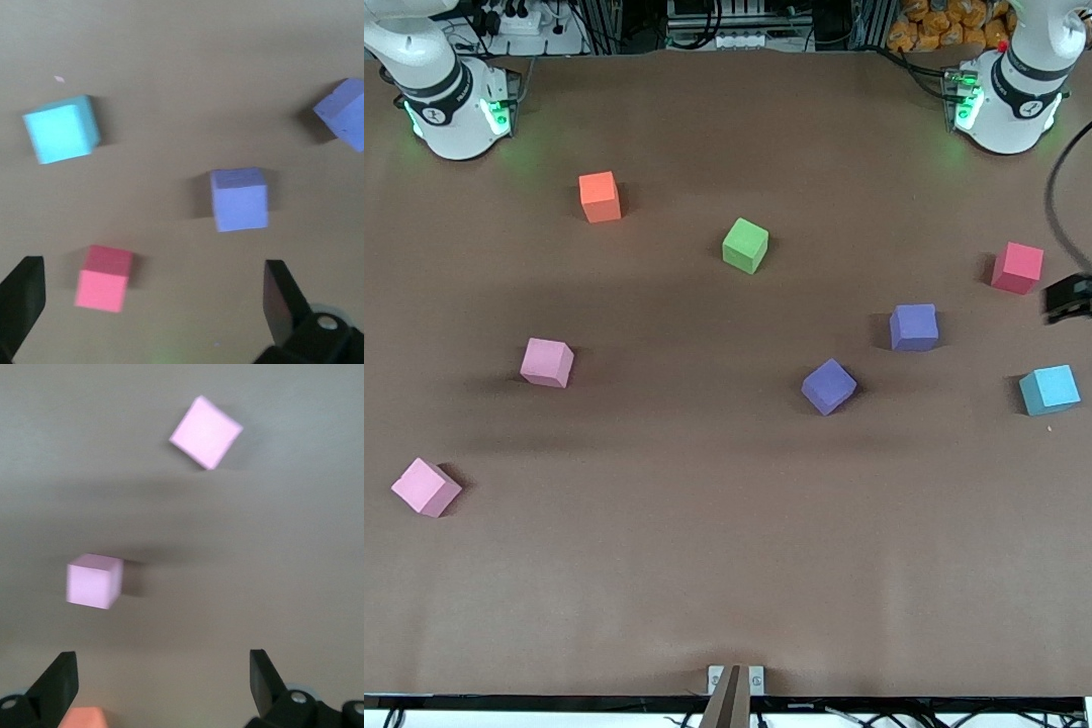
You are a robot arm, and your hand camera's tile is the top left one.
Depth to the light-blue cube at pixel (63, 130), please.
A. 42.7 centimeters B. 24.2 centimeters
A
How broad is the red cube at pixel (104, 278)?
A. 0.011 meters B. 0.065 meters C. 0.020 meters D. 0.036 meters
B
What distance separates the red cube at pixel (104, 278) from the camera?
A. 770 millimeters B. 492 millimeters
B
